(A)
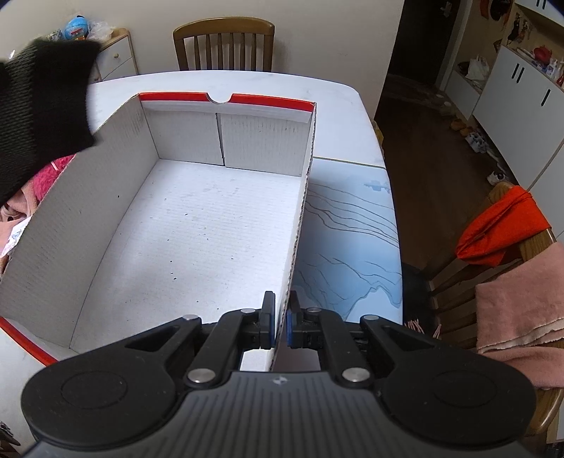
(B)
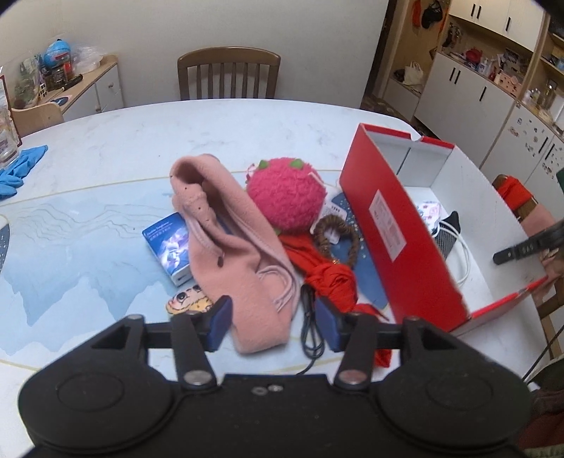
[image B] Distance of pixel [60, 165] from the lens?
The camera sees pixel [60, 165] at a depth of 36.2 centimetres.

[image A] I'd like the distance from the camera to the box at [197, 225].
The estimated depth of the box at [197, 225] from the camera is 23.8 centimetres.

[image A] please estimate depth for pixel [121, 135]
Pixel [121, 135] is at a depth of 20.3 centimetres.

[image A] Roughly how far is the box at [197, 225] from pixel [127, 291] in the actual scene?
Taking depth into account, the box at [197, 225] and pixel [127, 291] are 9.1 centimetres apart.

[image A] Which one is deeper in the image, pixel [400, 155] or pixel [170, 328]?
Of pixel [170, 328] and pixel [400, 155], the camera is farther from pixel [400, 155].

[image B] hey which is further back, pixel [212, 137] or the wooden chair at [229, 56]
From the camera's viewpoint, the farther of pixel [212, 137] and the wooden chair at [229, 56] is the wooden chair at [229, 56].

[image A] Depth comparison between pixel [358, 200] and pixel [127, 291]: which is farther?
When pixel [358, 200] and pixel [127, 291] are compared by camera distance, the farther is pixel [358, 200].

